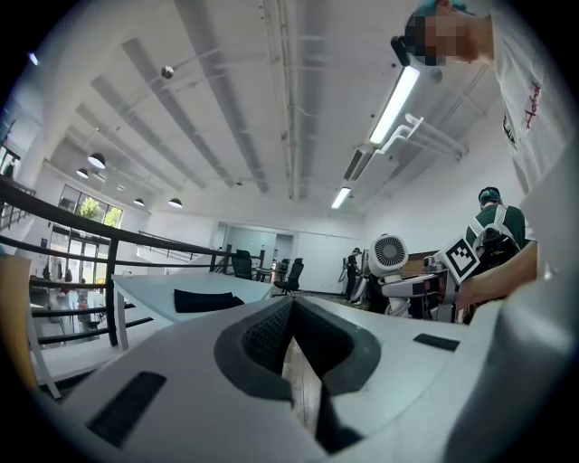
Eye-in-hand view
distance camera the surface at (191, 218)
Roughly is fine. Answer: around 5.35 m
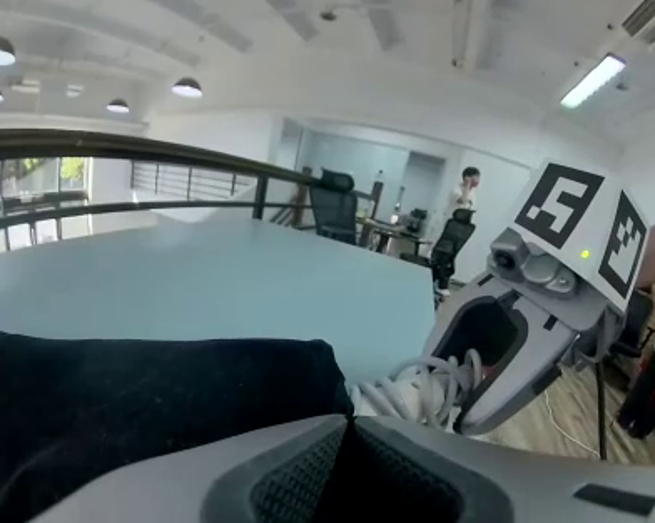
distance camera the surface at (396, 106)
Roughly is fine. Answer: around 3.87 m
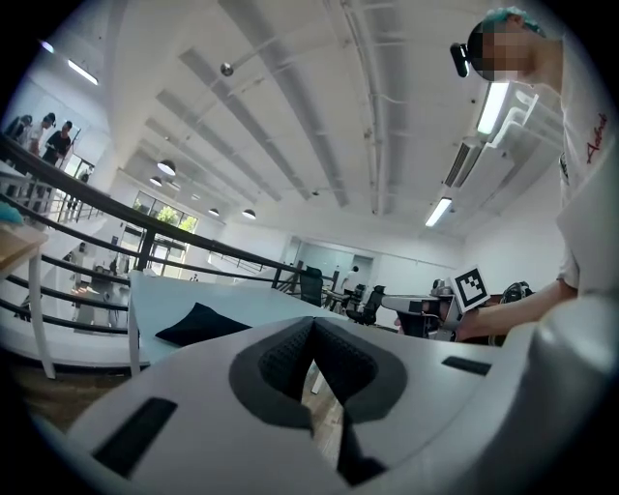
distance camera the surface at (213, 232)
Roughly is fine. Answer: around 6.44 m
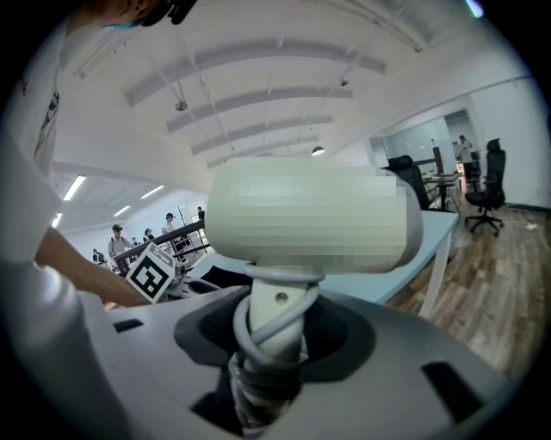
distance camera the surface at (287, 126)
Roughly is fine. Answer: around 4.21 m
